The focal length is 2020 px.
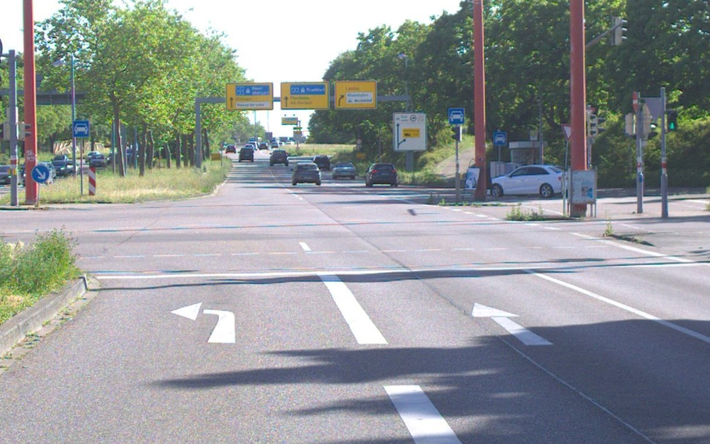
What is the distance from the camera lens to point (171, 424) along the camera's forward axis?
461 inches

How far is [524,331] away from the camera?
18.5 metres

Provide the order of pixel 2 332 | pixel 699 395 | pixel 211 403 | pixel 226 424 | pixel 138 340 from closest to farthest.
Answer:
pixel 226 424
pixel 211 403
pixel 699 395
pixel 2 332
pixel 138 340

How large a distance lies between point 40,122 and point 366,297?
157ft

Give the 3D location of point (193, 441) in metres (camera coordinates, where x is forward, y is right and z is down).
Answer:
(10.98, -0.88, 1.19)

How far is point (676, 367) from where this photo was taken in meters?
15.5

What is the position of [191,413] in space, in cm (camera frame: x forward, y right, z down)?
(1233, -100, 116)

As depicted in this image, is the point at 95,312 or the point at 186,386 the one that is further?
the point at 95,312

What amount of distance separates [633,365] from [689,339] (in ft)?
7.57

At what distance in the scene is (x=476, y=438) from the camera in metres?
11.3

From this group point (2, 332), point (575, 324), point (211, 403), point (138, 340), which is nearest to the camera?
point (211, 403)

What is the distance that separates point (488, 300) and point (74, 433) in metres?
11.6

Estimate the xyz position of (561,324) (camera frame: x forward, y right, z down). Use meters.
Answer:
(19.12, 1.95, 0.96)

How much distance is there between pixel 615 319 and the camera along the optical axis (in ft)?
65.2

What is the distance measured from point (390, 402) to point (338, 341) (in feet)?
13.9

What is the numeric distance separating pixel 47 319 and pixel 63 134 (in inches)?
1935

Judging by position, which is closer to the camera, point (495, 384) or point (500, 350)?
point (495, 384)

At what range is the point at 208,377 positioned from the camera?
564 inches

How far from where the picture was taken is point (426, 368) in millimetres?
15042

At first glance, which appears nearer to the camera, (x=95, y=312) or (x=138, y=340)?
(x=138, y=340)

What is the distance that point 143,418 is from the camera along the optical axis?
11999 mm

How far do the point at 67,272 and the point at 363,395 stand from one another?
26.7 feet

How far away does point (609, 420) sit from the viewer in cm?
1214
